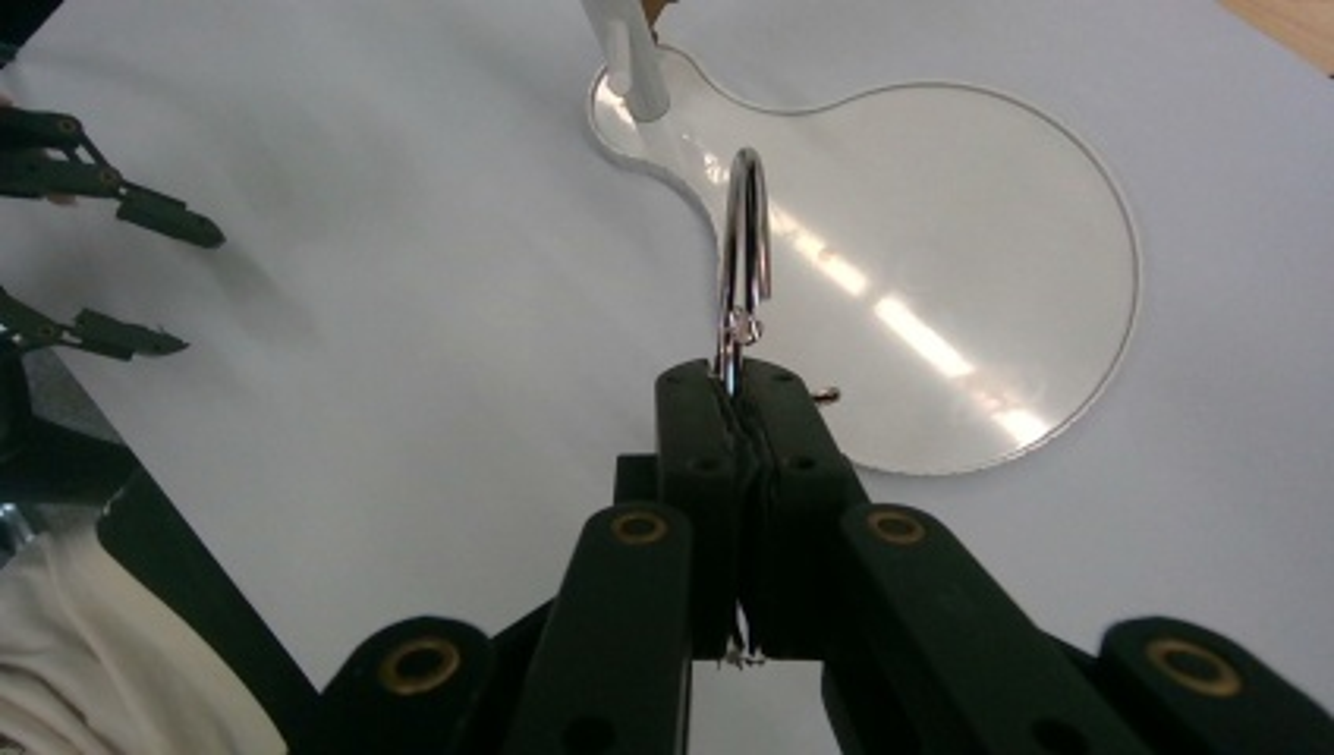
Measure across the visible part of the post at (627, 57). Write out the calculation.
True span ~ 2.2 cm
Edge pixels: (606, 65), (657, 47)
Apparent span = sqrt((657 - 606)**2 + (65 - 47)**2) = 54 px
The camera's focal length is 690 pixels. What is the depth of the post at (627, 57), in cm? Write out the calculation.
Distance = focal length * true span / apparent span = 690 * 2.2 / 54 = 28.1 cm
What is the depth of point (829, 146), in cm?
30.9
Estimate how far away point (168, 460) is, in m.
0.357
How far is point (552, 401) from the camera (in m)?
0.322
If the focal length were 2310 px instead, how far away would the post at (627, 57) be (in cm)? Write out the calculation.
Distance = focal length * true span / apparent span = 2310 * 2.2 / 54 = 94.1 cm
